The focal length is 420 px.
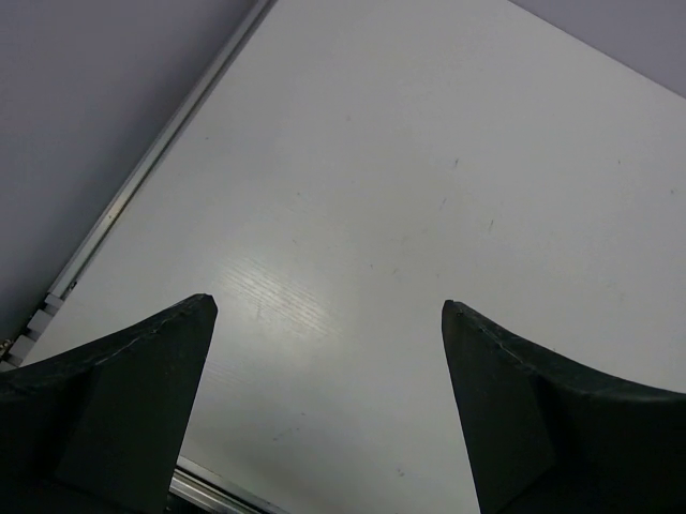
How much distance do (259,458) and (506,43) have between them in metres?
0.601

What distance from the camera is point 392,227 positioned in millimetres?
489

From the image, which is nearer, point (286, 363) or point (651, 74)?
point (286, 363)

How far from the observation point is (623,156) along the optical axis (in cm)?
55.3

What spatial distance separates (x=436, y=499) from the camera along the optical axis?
433mm

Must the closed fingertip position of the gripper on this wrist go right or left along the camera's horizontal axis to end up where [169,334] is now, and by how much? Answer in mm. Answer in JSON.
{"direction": "left", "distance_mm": 41}

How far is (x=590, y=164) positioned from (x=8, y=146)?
628mm

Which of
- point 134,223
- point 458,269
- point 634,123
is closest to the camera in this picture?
point 134,223

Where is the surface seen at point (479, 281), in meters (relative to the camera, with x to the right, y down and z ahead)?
(0.159, 0.024, 0.489)

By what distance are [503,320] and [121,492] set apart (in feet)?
1.498

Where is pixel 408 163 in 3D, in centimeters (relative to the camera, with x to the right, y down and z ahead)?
(8.0, -11.8, 50.9)

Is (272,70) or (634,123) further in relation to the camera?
(634,123)

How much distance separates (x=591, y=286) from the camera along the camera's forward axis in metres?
0.506

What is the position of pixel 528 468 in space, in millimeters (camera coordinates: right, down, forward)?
(36, 40, 81)

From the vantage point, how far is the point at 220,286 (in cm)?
45.0

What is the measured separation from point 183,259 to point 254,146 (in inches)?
6.03

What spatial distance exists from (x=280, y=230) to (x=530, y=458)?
0.411 metres

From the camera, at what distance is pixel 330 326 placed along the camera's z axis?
1.497 feet

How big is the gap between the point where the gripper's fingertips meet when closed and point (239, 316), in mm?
317

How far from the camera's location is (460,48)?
0.556 meters

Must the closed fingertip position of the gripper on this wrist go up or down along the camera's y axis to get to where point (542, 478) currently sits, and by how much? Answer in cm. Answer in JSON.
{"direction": "down", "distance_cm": 2.3}

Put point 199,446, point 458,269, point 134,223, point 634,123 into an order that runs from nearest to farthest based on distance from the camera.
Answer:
point 199,446 → point 134,223 → point 458,269 → point 634,123

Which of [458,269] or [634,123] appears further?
[634,123]

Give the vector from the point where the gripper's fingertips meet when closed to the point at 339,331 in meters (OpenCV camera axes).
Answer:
(0.002, 0.060, 0.307)

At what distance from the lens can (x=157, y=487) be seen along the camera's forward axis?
0.107 m

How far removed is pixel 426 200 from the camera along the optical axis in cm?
50.2

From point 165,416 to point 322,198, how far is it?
1.284ft
